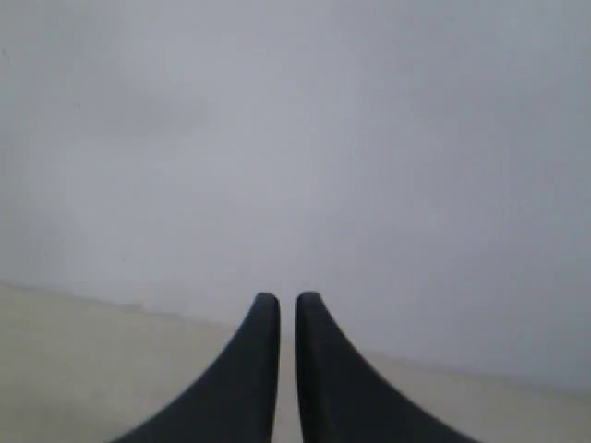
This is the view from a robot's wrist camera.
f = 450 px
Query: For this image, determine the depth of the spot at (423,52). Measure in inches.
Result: Depth: 13.8 inches.
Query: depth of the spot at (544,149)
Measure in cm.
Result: It's about 38.0 centimeters away.
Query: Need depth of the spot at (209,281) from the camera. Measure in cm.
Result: That's 48.6 centimeters.
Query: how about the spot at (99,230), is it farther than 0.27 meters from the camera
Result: yes
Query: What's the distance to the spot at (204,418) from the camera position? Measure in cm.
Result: Close to 6.6 centimeters.
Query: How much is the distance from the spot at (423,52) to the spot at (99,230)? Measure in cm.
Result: About 34.9 centimeters, straight-line.
